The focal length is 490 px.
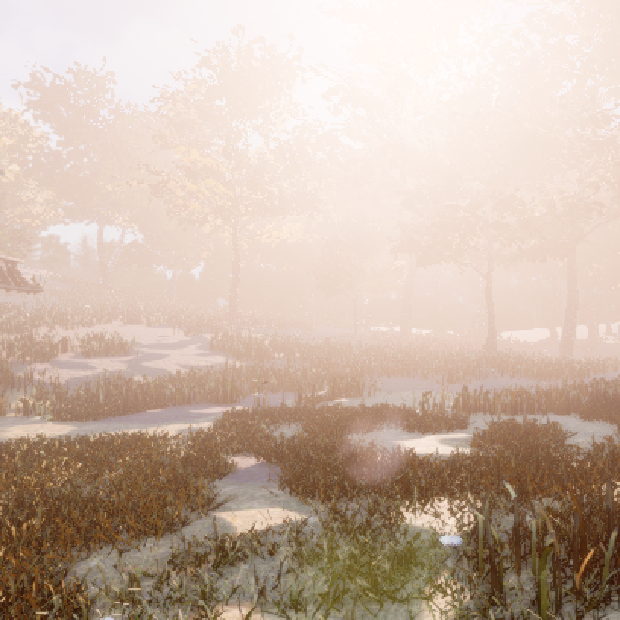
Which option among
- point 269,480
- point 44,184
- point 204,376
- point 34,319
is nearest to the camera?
point 269,480

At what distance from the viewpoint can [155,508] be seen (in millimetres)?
8556

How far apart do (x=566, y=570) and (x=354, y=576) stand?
2.71 m

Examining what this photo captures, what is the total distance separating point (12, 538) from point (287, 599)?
181 inches

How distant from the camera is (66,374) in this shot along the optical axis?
28.8 m

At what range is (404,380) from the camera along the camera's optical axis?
32088 millimetres

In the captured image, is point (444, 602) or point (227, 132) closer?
point (444, 602)

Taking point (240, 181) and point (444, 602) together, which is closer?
point (444, 602)

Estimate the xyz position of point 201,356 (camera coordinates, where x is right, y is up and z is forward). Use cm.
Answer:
(-750, -350, 3608)

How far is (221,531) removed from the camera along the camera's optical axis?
25.3 ft

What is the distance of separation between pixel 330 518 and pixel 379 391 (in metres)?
21.4

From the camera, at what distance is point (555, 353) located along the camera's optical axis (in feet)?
175

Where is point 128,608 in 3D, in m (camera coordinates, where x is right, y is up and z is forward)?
(-1.94, -3.26, 5.35)

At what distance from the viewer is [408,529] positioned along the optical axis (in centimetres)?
717

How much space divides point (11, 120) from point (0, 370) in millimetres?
55305

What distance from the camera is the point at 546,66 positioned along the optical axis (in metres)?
41.4

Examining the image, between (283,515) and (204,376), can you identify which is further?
(204,376)

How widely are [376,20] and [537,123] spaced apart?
2131 centimetres

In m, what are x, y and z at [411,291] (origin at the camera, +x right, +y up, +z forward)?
(11.94, 2.02, 55.56)

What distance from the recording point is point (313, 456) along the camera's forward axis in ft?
37.3

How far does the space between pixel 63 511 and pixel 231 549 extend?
11.5ft

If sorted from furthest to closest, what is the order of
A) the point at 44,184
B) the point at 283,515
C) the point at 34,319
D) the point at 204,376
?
1. the point at 44,184
2. the point at 34,319
3. the point at 204,376
4. the point at 283,515

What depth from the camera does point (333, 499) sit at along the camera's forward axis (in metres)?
8.11
